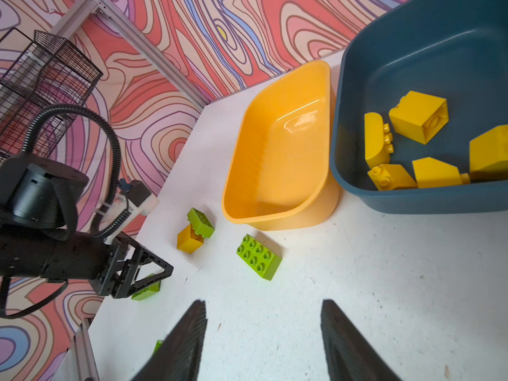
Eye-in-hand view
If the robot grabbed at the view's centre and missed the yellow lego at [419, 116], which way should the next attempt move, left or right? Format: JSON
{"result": "right"}
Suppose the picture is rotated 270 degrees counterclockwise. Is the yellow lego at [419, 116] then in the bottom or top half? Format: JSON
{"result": "bottom"}
